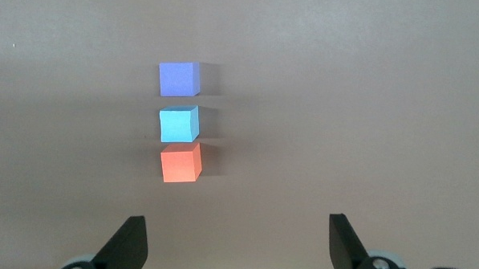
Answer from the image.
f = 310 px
Query: Measure the sideways offset of the orange block located at (x=180, y=158) from the jaws.
Result: 133 mm left, roughly.
Query: How far forward, along the gripper's axis, is the blue block located at (x=179, y=120) from the tips of the jaws?
Result: I'd say 406 mm.
Query: Forward gap along the tool axis between gripper tips and the orange block located at (x=180, y=158)?
Result: The orange block located at (x=180, y=158) is 418 mm ahead.
Query: Tell me whether the blue block located at (x=179, y=120) sits left of the fingers.
Result: Yes.
